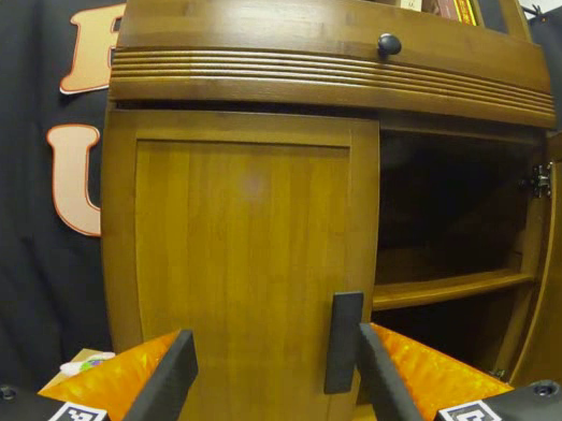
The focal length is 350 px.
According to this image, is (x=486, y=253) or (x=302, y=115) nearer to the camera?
(x=302, y=115)

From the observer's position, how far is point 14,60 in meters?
0.655

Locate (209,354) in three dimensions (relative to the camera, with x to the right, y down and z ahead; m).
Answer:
(-0.076, 0.178, 0.335)

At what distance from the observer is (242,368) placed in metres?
0.344

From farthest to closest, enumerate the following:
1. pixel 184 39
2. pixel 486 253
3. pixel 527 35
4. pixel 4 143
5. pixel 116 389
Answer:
pixel 4 143 > pixel 486 253 > pixel 527 35 > pixel 184 39 > pixel 116 389

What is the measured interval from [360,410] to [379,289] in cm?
28.0

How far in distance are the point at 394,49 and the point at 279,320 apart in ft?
1.111

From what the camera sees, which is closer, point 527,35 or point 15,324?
point 527,35

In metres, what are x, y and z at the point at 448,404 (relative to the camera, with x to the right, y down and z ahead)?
(0.051, 0.069, 0.080)

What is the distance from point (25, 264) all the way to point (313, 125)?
0.904 metres

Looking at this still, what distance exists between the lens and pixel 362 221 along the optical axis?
344 millimetres

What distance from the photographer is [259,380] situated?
1.146 ft

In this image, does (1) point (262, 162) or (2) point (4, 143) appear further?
(2) point (4, 143)

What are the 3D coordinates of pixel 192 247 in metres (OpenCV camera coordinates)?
(-0.084, 0.042, 0.321)

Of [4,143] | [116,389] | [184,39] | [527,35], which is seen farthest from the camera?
[4,143]

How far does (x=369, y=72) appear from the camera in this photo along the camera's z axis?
0.314 metres

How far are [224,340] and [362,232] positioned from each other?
194 millimetres

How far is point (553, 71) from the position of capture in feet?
2.788

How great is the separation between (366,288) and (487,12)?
1165 millimetres

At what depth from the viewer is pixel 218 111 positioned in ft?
1.006

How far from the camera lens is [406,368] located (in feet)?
0.360

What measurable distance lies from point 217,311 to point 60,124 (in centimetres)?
72.9

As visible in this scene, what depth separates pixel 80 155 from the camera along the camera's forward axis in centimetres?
73.1
